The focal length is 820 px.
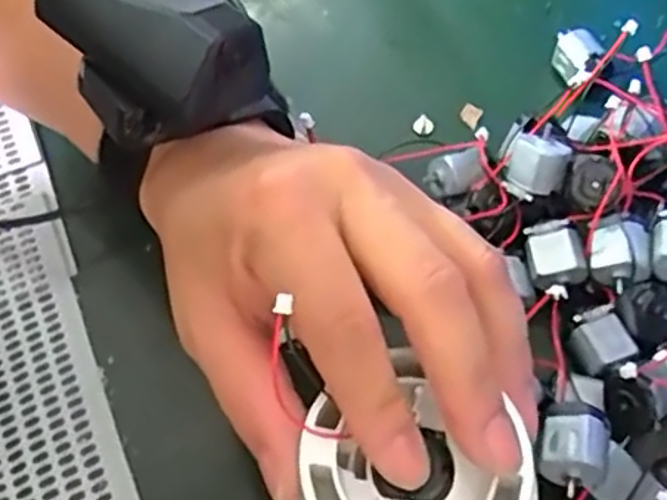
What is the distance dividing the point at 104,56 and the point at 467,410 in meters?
0.14

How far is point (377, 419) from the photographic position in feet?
0.63

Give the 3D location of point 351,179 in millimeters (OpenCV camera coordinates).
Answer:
(5, -18, 206)

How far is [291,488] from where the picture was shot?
195 millimetres

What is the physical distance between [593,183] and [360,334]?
0.13 metres

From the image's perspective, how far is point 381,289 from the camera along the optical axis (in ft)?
0.65

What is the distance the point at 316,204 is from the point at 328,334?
3.1 centimetres

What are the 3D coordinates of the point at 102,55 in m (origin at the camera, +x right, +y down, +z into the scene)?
(-0.065, -0.055, 0.229)

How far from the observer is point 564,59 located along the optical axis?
0.35 m

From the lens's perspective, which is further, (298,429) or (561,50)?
(561,50)

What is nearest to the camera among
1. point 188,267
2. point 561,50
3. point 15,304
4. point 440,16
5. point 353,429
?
point 353,429

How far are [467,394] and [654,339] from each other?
4.61 inches

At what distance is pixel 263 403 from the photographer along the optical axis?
0.666 feet

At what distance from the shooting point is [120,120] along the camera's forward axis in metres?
0.23

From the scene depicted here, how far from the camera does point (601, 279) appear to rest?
11.30 inches

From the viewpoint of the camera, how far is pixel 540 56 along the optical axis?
0.36 metres

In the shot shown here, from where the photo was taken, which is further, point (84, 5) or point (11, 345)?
point (11, 345)

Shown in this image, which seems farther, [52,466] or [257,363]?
[52,466]

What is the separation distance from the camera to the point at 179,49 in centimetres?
21.2

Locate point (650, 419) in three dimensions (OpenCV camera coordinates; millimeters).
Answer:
(97, 52, 257)

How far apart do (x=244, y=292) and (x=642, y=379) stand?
130mm

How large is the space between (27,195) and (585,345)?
22.6 centimetres

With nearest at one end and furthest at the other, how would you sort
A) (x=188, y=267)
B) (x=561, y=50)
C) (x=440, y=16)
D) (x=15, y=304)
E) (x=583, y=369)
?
1. (x=188, y=267)
2. (x=583, y=369)
3. (x=15, y=304)
4. (x=561, y=50)
5. (x=440, y=16)
